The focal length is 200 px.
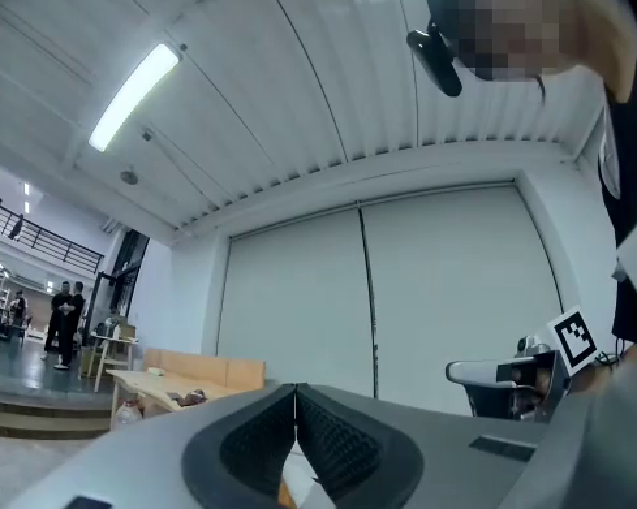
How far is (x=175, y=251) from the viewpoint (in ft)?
9.02

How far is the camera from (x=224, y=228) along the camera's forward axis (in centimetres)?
253.7

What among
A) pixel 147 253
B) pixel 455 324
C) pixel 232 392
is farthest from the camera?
pixel 147 253

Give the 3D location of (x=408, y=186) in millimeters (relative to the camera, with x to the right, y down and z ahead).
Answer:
(931, -716, 1999)

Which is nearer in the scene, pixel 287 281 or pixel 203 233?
pixel 287 281

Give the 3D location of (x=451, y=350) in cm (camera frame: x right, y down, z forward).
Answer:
(105.3, 69.7, 128.8)

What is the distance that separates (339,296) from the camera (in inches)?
70.14

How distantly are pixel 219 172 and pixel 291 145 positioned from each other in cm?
86.2

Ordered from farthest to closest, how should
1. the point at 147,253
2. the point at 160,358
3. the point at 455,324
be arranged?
1. the point at 147,253
2. the point at 160,358
3. the point at 455,324

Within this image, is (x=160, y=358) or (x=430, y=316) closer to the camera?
(x=430, y=316)

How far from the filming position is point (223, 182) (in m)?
2.18

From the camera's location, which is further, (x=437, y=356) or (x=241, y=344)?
(x=241, y=344)

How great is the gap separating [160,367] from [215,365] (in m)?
1.01

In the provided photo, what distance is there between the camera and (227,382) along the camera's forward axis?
4.764 ft

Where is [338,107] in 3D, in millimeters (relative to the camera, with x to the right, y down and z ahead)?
(192, -1266, 1560)

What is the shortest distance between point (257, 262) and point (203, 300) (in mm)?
787

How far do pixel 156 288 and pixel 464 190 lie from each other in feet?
14.21

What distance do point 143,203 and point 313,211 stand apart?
2417mm

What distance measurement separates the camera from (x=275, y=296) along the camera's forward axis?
199.7cm

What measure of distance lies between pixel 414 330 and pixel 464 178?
63.65 inches

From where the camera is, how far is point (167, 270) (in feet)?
8.60

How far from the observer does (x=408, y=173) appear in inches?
74.78

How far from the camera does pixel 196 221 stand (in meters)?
2.68
